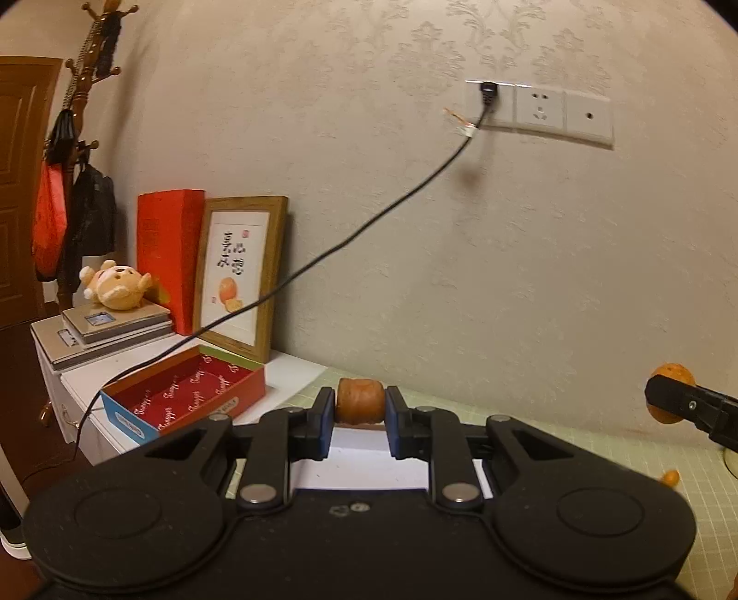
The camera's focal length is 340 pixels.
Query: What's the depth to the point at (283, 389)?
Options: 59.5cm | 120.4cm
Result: 59.5cm
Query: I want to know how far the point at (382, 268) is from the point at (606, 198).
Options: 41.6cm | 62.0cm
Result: 41.6cm
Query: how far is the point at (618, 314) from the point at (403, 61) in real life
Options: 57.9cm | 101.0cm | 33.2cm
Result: 57.9cm
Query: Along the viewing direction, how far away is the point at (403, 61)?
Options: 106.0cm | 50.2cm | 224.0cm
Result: 50.2cm
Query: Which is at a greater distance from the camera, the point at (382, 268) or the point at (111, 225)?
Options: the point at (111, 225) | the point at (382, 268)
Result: the point at (111, 225)
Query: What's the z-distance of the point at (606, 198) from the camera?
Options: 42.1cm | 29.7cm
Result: 42.1cm
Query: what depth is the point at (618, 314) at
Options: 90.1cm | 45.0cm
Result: 45.0cm
